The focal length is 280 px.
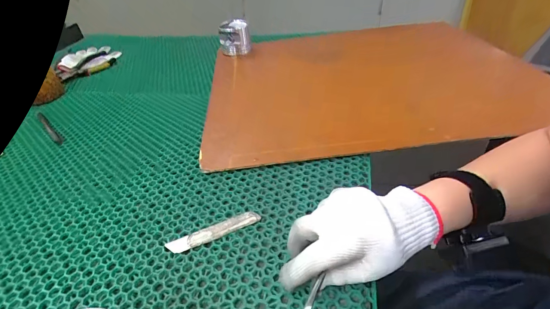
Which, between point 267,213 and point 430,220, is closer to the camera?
point 430,220

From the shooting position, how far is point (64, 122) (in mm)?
529

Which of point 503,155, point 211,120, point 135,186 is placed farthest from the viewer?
point 211,120

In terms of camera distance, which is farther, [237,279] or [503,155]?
[503,155]

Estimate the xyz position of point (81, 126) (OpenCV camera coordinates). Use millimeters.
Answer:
(-354, -51, 517)

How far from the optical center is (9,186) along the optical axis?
40.9 cm

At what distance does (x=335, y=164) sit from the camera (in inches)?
15.30

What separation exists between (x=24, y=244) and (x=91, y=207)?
0.245 feet

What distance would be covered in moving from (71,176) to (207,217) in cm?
23.4

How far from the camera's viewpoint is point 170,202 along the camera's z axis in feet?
1.18

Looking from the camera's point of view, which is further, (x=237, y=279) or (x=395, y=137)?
(x=395, y=137)

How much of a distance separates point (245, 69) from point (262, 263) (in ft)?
1.39

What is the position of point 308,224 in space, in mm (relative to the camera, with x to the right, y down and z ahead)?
(31, 65, 261)

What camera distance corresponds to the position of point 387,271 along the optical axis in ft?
0.83

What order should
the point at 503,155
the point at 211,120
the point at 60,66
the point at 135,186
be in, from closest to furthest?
the point at 503,155 < the point at 135,186 < the point at 211,120 < the point at 60,66

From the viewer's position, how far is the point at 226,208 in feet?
1.14

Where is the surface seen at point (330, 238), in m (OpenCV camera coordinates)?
(0.049, 0.074, 0.249)

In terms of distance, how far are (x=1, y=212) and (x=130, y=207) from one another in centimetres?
17.4

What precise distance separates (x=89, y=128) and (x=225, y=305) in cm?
42.6

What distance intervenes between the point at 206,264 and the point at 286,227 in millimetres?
94

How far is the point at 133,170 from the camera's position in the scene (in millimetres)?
412

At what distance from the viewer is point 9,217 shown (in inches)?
14.28

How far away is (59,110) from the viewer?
0.56 meters
